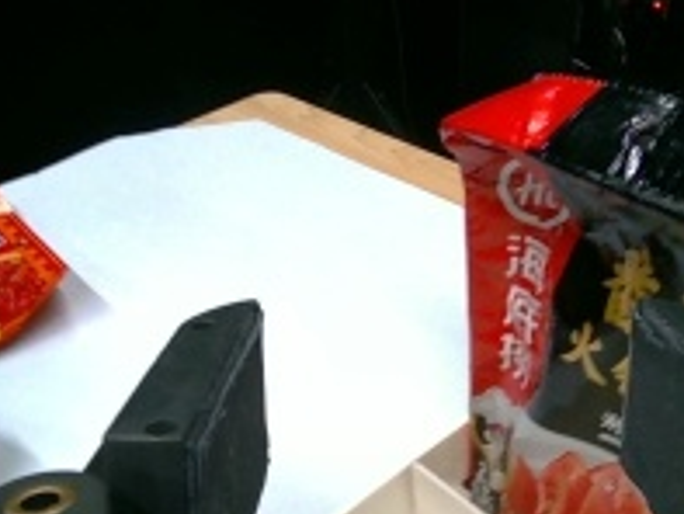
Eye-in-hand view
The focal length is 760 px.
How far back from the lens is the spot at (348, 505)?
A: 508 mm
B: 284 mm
B
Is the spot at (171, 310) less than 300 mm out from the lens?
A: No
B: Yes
A
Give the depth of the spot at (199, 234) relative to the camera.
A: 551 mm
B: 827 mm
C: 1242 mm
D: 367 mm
A
